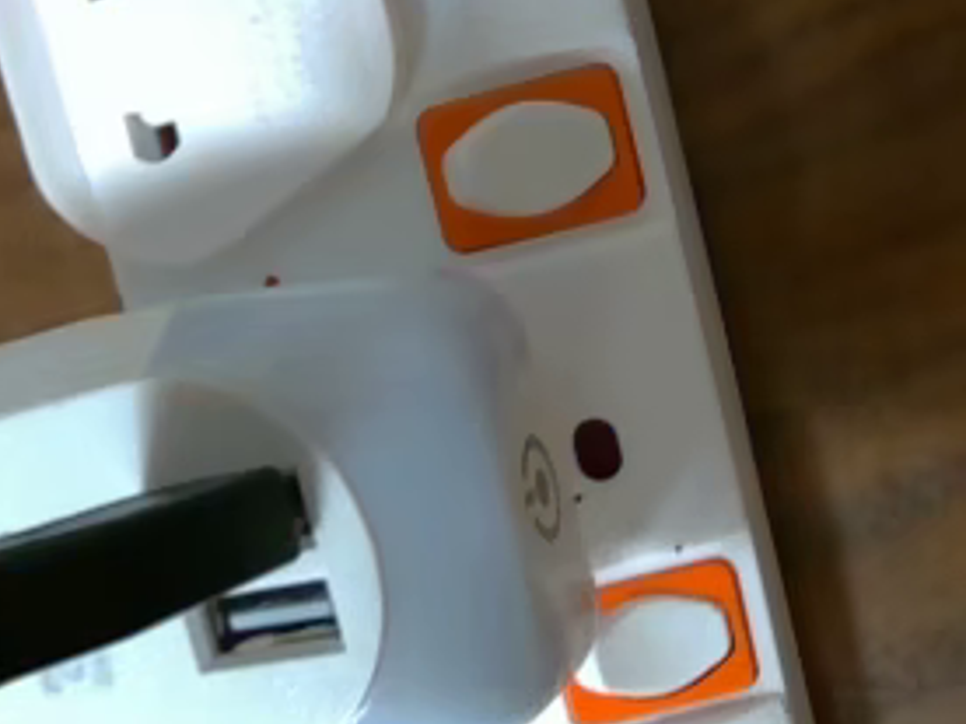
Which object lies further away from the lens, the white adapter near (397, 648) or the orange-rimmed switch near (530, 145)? Of the white adapter near (397, 648) and the orange-rimmed switch near (530, 145), the camera is farther from the orange-rimmed switch.
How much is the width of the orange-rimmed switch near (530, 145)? The true width of the orange-rimmed switch near (530, 145) is 2.2 centimetres.
